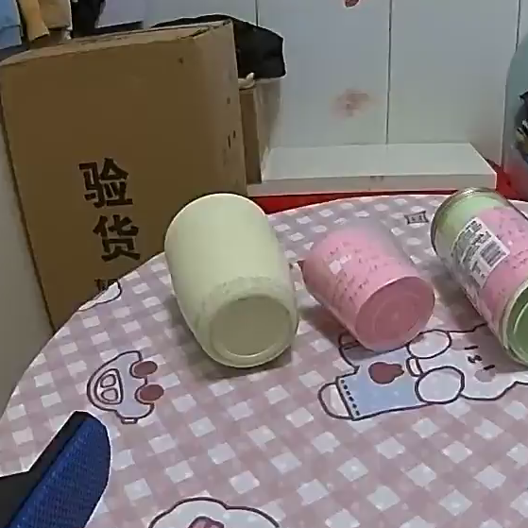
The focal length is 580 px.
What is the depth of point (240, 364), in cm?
33.5
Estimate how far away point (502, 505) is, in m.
0.246
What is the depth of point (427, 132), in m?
1.751
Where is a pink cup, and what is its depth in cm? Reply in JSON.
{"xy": [371, 289], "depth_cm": 33.1}
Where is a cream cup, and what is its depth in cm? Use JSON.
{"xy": [232, 280], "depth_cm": 31.6}
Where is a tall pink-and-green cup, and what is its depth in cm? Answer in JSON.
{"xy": [513, 273], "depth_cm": 32.1}
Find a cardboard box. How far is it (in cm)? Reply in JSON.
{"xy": [131, 160], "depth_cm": 104.6}
